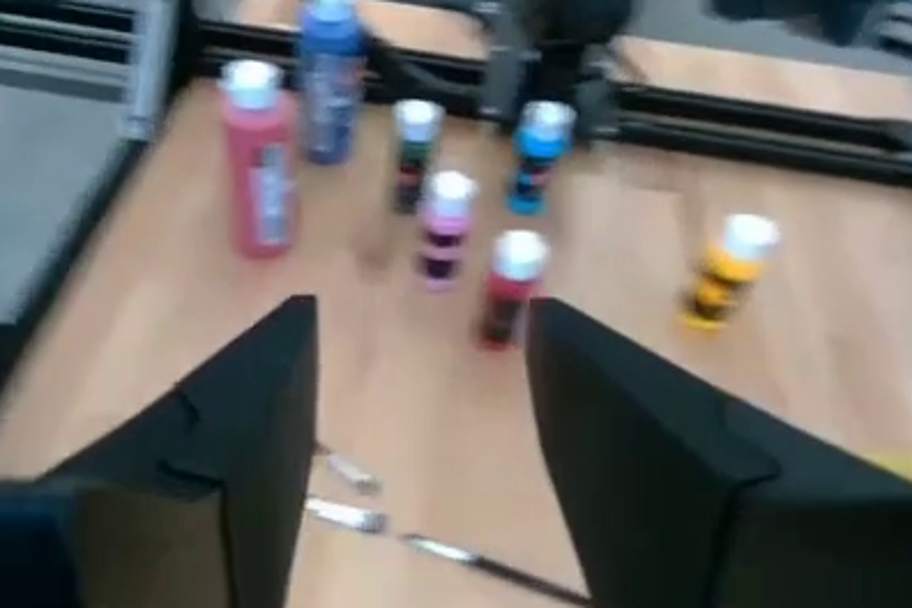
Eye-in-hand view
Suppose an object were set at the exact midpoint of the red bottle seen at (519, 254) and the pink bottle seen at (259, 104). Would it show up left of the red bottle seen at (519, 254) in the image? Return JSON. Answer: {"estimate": "yes"}
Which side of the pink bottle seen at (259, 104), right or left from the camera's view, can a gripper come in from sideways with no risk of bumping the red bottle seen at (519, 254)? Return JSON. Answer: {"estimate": "left"}
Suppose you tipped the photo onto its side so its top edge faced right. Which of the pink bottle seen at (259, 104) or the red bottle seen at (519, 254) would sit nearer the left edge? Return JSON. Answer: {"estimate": "the red bottle"}
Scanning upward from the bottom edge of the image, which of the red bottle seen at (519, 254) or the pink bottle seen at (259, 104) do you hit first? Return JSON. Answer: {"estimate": "the red bottle"}
